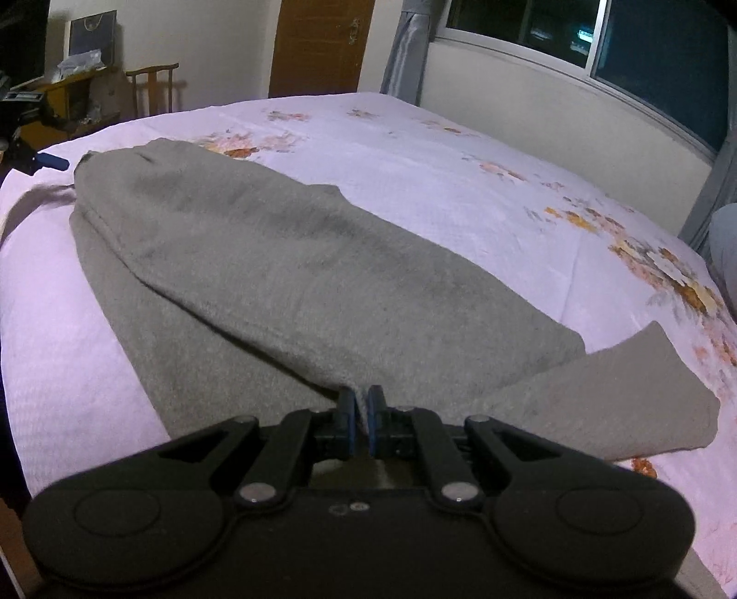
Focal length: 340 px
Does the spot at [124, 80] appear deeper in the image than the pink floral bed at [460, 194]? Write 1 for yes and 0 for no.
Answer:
1
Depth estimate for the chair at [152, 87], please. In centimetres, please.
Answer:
139
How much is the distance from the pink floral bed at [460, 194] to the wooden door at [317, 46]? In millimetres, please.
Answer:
2097
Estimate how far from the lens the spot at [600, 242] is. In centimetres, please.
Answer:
47
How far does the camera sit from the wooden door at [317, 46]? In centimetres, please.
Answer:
174
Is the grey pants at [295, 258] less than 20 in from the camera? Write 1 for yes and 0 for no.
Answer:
1
